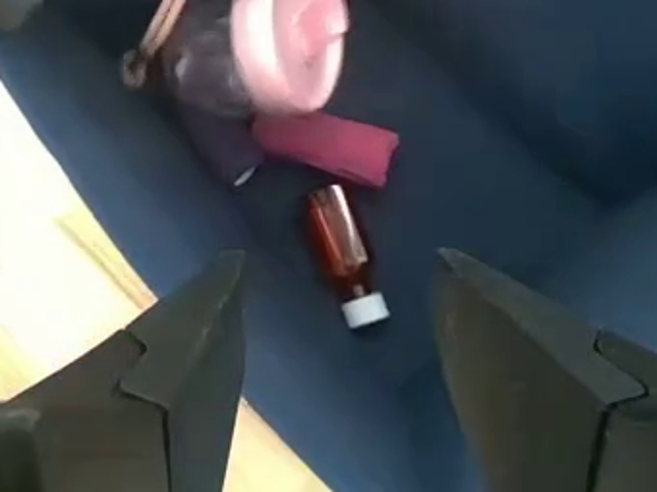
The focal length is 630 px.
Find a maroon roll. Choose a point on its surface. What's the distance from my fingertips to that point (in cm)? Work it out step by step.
Where the fingertips would meet: pixel (340, 272), depth: about 10.9 cm
Maroon roll: pixel (331, 147), depth: about 47.1 cm
Forward = object depth - fingertip depth = 47.1 - 10.9 = 36.2 cm
Right of the fingertips: about 2.8 cm
Down from the fingertips: about -3.2 cm
Straight-line distance = sqrt(forward^2 + right^2 + down^2) = sqrt(36.2^2 + 2.8^2 + (-3.2)^2) = 36.4 cm
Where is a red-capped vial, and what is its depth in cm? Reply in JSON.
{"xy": [339, 257], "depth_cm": 44.4}
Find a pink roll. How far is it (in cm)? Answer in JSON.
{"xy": [288, 18], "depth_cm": 34.5}
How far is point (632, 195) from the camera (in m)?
0.423
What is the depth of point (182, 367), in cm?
6.5
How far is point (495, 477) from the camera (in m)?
0.081
